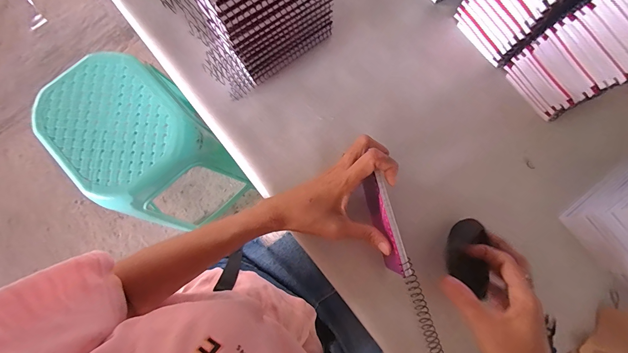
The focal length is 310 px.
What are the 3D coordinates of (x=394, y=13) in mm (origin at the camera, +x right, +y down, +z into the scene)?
(114, -229, 432)

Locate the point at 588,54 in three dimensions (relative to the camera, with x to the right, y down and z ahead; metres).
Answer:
(0.292, -0.130, 0.326)

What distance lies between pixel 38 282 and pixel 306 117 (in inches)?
12.04

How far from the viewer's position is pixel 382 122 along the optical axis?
398 millimetres

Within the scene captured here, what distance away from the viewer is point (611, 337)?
0.345 metres

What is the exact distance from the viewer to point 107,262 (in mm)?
310

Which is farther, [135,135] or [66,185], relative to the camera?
[66,185]

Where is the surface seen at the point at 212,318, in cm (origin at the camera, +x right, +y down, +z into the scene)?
(-9.2, 12.8, 27.6)

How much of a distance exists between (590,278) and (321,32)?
0.458 metres

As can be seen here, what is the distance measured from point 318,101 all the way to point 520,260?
0.295m

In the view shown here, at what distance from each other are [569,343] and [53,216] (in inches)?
56.41

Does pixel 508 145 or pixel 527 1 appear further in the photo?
pixel 508 145

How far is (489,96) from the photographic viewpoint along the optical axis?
415 millimetres

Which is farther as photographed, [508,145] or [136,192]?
[136,192]

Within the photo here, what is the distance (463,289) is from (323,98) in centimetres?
27.0

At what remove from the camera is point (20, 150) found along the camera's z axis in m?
1.093

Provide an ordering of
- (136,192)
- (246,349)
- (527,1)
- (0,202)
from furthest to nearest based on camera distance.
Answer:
(0,202)
(136,192)
(527,1)
(246,349)

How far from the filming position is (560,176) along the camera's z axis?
0.400m

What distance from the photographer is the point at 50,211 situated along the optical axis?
109.0 centimetres

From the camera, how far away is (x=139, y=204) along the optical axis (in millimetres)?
661

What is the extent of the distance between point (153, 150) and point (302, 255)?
37.8cm

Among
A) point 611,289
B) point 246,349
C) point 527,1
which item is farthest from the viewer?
point 611,289

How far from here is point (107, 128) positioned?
630mm
